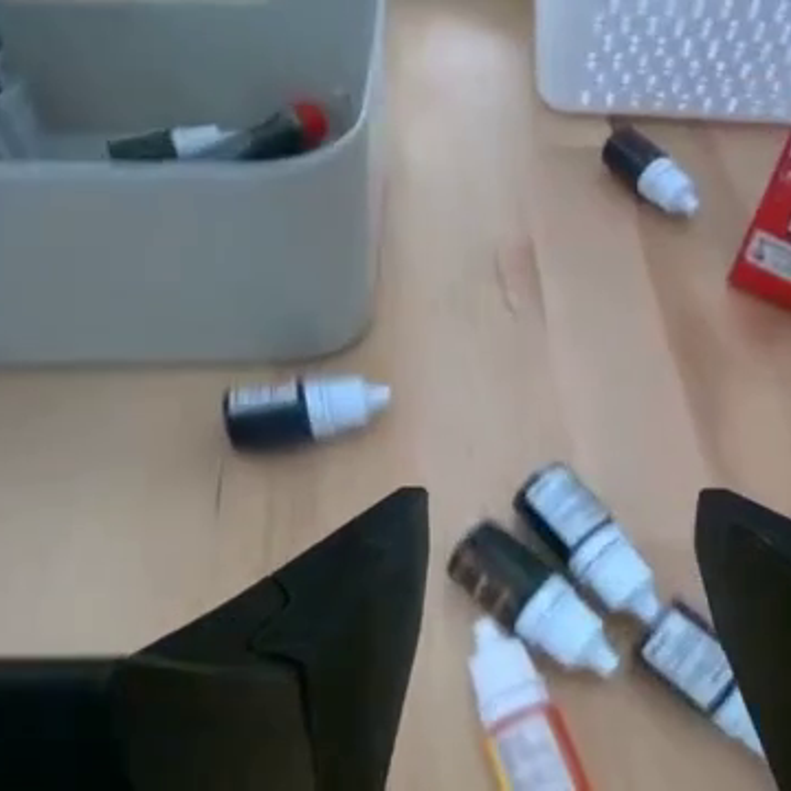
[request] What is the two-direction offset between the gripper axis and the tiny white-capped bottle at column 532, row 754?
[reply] left by 0.4 cm, down by 6.8 cm
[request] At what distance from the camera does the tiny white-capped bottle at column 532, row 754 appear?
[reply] 15.3 cm
